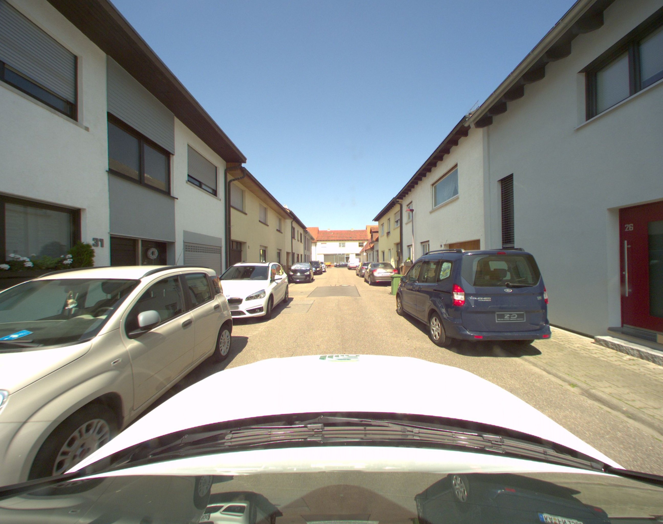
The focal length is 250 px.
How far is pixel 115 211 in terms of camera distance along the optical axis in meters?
5.40

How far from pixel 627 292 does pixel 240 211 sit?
13173 mm

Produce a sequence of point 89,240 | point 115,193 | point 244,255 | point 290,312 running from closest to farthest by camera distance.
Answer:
point 89,240
point 115,193
point 290,312
point 244,255

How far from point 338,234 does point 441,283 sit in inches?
2272

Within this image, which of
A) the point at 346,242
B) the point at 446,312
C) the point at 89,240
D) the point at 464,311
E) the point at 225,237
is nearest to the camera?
the point at 464,311

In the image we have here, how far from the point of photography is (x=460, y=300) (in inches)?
159

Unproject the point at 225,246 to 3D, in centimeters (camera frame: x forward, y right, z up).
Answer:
(1072, -479, 62)

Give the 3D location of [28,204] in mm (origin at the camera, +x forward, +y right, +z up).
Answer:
(3988, -4941, 891)

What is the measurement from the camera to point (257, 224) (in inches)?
606

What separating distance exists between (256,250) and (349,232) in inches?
1923

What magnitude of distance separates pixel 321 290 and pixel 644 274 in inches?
416

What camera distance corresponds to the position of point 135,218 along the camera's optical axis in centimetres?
593

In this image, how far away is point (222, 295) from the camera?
4089mm

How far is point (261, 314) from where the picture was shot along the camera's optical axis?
20.7 ft

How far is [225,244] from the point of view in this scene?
1072cm

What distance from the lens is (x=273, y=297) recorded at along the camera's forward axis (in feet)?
23.7

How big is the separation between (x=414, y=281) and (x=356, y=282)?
11720mm

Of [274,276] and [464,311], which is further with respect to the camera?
[274,276]

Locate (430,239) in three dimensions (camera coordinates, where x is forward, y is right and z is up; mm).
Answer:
(12856, 4896, 1055)

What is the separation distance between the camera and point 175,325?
2.74 m

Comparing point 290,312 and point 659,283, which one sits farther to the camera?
point 290,312

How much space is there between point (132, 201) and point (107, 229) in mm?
996

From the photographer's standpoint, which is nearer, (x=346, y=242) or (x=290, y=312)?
(x=290, y=312)
